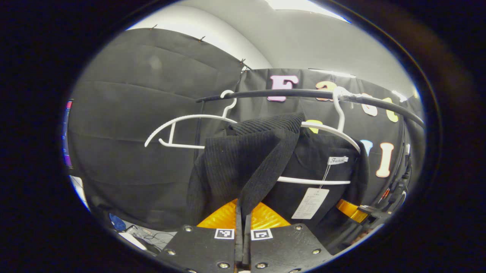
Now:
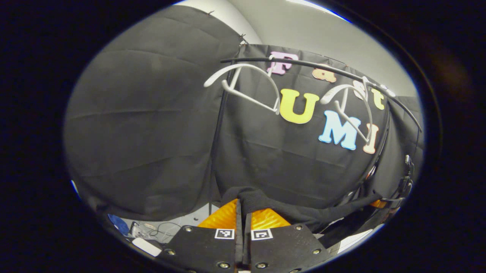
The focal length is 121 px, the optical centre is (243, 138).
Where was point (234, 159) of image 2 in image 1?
hidden
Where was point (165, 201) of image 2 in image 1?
[166, 217]
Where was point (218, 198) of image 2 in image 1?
hidden
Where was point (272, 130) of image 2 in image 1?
hidden
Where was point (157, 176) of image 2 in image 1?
[160, 195]
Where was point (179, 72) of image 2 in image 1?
[178, 107]
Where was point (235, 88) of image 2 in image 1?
[235, 120]
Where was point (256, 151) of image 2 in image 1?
hidden
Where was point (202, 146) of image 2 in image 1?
hidden
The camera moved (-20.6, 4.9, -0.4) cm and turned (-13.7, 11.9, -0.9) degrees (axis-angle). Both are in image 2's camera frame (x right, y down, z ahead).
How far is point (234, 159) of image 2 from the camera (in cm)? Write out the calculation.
Match in image 1: hidden, so can't triangulate
Depth by eye ≈ 99.4 cm
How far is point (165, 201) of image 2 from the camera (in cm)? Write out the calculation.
Match in image 1: (166, 217)
Lens distortion: too large to triangulate
Depth by eye ≈ 65.4 cm
